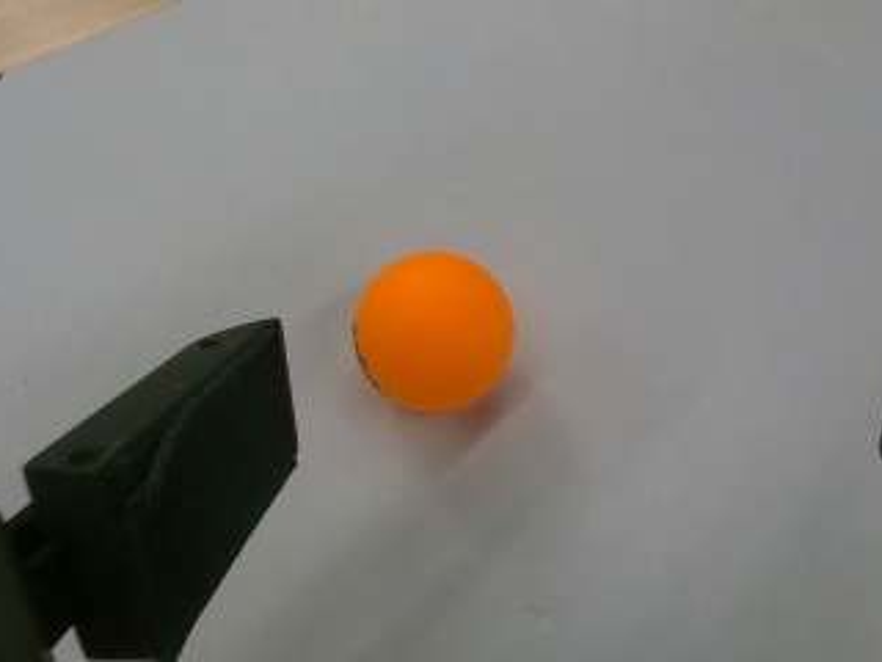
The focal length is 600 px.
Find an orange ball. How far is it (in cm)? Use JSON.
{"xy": [434, 332], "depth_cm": 14.0}
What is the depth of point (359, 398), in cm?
16.5
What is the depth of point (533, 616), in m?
0.143
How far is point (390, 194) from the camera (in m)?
0.202
